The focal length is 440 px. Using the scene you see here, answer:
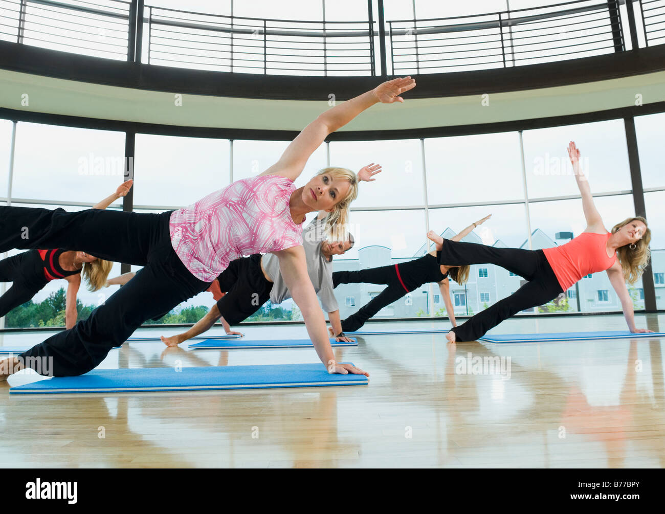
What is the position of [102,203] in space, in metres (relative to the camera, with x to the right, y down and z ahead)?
(-1.27, -0.30, 2.45)

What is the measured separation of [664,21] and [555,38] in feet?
3.96

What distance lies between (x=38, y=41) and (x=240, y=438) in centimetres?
552

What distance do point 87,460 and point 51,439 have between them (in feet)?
0.67

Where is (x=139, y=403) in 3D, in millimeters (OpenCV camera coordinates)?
(-583, 442, 1337)

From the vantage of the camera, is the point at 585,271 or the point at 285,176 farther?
the point at 585,271

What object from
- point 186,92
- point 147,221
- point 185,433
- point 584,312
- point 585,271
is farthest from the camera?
point 584,312

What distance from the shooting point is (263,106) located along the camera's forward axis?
17.8 ft

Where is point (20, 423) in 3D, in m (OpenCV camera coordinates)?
(-0.77, 0.41, 1.10)

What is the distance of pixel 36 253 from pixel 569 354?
320cm

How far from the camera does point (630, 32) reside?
545 centimetres

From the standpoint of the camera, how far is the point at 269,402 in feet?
4.41

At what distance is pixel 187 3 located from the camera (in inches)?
228

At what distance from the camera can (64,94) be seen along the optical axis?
493cm

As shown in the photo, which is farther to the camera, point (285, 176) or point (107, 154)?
point (107, 154)

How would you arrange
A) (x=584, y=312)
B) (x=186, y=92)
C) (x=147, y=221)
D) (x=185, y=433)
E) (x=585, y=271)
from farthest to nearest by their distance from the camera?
(x=584, y=312) → (x=186, y=92) → (x=585, y=271) → (x=147, y=221) → (x=185, y=433)

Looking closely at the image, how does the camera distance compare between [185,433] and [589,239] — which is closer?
[185,433]

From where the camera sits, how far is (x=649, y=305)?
584cm

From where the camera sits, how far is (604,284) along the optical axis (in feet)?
20.4

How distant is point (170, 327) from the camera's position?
18.9ft

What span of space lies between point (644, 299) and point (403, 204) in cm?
342

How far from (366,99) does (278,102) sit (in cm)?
410

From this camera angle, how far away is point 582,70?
16.9 ft
